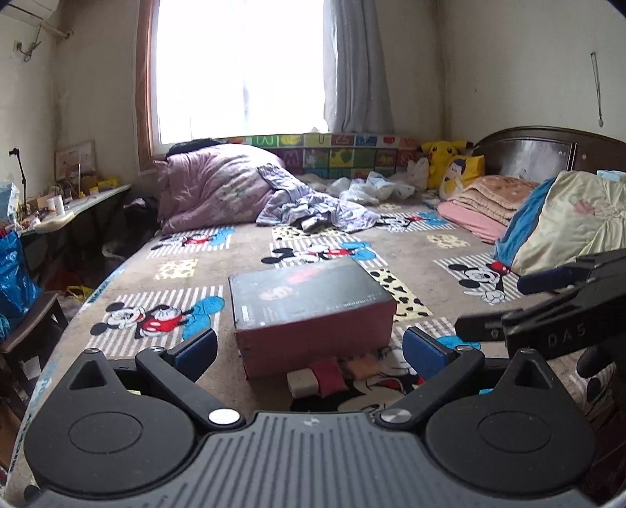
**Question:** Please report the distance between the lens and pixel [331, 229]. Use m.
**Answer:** 1.21

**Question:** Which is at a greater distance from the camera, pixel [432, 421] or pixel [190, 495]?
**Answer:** pixel [432, 421]

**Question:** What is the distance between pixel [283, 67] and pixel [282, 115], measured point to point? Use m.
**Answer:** 0.36

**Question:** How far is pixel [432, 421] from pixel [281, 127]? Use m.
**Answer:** 1.99

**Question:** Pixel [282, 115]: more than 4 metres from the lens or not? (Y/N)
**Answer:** N.

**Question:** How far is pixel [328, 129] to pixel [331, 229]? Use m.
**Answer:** 0.95

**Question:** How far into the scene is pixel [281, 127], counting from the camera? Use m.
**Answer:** 1.81

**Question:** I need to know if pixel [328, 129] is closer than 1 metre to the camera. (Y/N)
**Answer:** N.

